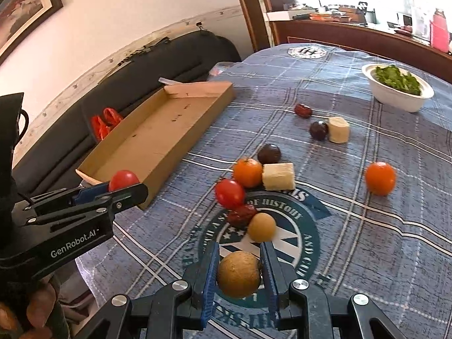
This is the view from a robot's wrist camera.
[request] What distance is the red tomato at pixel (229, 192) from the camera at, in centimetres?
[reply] 20.8 centimetres
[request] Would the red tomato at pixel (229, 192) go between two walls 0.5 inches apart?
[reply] no
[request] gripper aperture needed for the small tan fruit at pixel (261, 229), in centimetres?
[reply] 2.5 centimetres
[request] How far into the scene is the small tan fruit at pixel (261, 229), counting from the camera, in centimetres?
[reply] 18.2 centimetres
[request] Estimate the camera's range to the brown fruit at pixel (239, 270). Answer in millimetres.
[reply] 104 millimetres
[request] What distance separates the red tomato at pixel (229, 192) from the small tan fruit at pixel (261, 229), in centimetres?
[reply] 5.2 centimetres
